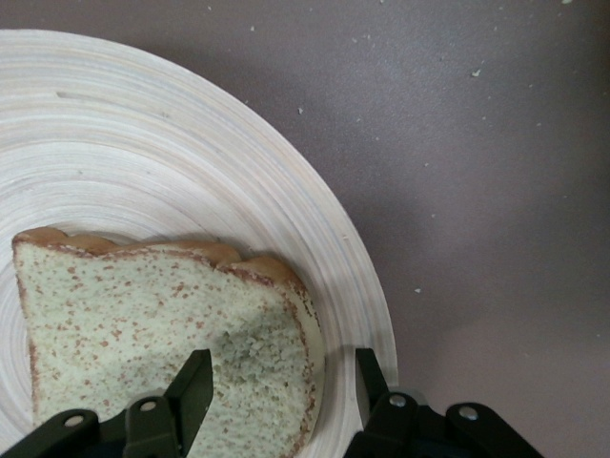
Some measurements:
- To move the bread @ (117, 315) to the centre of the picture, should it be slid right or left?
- Right
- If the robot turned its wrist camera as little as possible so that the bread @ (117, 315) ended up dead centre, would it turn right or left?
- Left
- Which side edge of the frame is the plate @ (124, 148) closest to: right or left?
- Left
